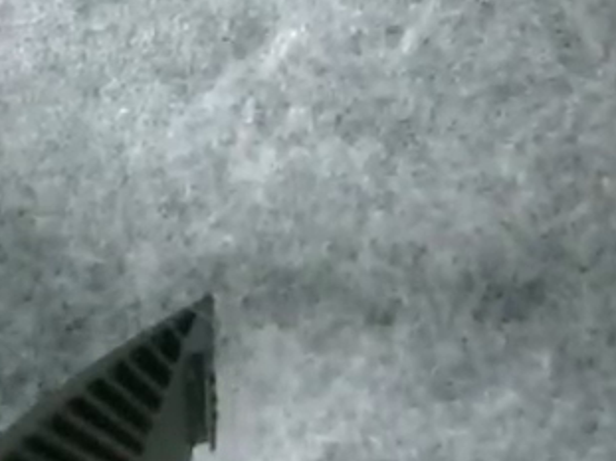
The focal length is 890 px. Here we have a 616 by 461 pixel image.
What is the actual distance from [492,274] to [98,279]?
66mm

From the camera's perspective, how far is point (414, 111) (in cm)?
15.3

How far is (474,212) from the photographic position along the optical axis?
0.502 ft

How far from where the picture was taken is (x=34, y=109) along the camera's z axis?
0.146 m

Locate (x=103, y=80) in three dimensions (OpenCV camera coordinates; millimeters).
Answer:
(-34, -25, 147)

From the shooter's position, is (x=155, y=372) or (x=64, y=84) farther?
(x=64, y=84)

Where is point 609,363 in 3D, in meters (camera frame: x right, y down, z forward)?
(0.050, 0.022, 0.153)

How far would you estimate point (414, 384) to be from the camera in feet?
0.493

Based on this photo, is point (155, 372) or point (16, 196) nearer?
point (155, 372)

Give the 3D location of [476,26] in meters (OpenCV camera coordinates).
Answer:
(0.029, -0.035, 0.154)

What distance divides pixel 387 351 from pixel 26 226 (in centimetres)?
6.3

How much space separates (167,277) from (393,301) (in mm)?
38

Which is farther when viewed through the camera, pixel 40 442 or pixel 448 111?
pixel 448 111

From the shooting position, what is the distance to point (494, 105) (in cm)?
15.4

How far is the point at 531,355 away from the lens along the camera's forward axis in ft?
0.500

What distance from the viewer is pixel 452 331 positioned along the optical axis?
5.96 inches

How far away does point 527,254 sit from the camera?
0.503 ft

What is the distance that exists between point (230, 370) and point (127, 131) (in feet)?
0.142

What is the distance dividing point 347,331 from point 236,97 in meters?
0.043

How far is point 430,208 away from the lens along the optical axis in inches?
5.99

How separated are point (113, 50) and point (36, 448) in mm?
73
